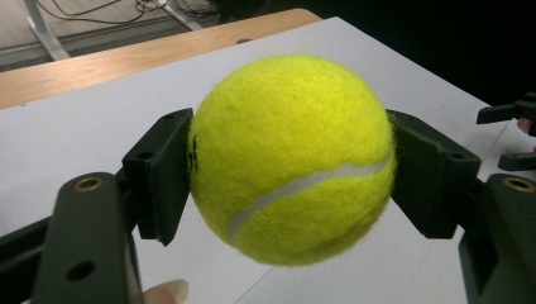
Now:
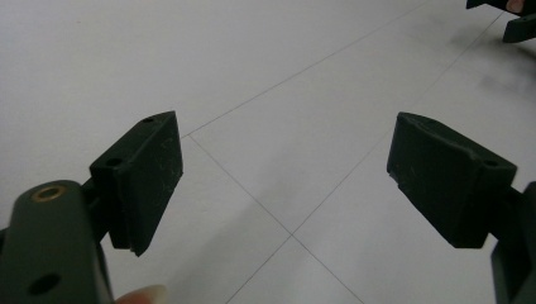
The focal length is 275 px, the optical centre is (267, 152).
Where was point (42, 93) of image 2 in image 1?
hidden
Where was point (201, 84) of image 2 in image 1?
hidden
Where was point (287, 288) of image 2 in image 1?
out of view
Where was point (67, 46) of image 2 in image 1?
hidden
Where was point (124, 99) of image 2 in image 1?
[175, 264]
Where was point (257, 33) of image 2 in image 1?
hidden
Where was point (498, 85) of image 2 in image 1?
hidden
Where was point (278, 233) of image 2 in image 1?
out of view
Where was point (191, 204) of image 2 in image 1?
out of view
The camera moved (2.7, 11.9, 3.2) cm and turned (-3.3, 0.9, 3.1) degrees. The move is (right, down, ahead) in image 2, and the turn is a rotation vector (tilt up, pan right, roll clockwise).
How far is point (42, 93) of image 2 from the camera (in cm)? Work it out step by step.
Match in image 1: hidden, so can't triangulate
Depth ≈ 18.4 cm
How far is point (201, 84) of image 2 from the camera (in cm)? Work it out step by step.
Match in image 1: hidden, so can't triangulate
Depth ≈ 21.5 cm
